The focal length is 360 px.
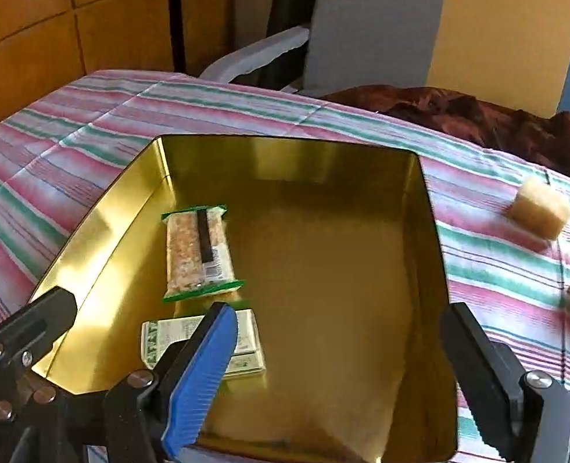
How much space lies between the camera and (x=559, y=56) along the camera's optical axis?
25.08 inches

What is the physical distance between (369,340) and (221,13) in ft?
4.683

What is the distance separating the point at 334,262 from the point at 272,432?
149mm

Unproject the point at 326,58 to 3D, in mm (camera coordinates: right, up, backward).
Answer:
(113, 518, -982)

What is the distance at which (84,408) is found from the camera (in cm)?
7.1

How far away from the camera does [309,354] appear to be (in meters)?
0.236

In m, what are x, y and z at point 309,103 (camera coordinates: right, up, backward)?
(0.035, 0.197, -0.524)

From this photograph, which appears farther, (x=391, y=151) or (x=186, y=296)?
(x=391, y=151)

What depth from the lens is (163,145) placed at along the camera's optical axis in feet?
1.214

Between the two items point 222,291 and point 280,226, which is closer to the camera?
point 222,291

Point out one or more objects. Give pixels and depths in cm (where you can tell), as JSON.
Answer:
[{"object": "small green-and-white box", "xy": [242, 347]}, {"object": "gold tray", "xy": [431, 223], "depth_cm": 25.5}, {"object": "brown cloth", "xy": [492, 124]}]

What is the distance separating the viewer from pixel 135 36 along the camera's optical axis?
0.954 meters

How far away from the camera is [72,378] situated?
8.54 inches

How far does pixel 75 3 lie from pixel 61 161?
63.1 cm

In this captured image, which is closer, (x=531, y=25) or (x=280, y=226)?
(x=280, y=226)

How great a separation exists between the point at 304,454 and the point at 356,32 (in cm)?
101.7

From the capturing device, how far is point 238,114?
50.5 cm

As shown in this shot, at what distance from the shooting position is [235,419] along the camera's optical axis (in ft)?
0.668
